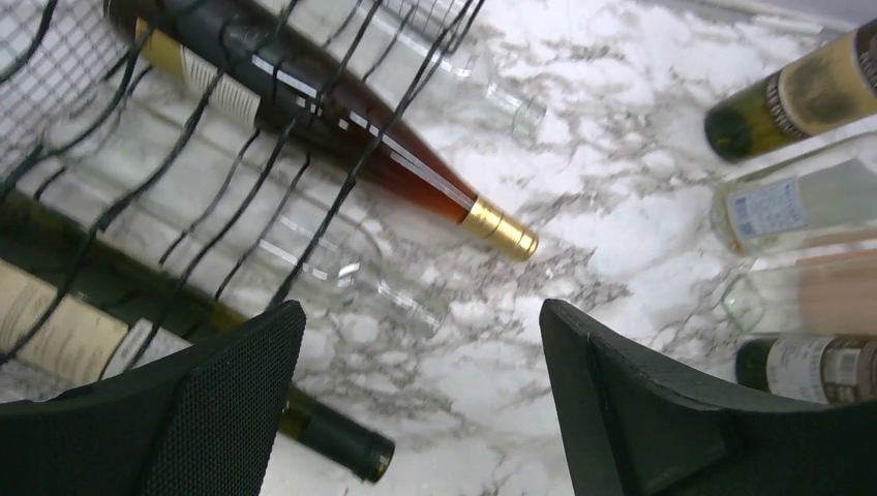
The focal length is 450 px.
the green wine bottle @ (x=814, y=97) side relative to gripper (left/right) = Right.
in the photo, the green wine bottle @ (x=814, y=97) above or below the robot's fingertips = Above.
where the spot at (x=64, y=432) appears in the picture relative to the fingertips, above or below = Below.
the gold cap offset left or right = Right: 0.043 m.
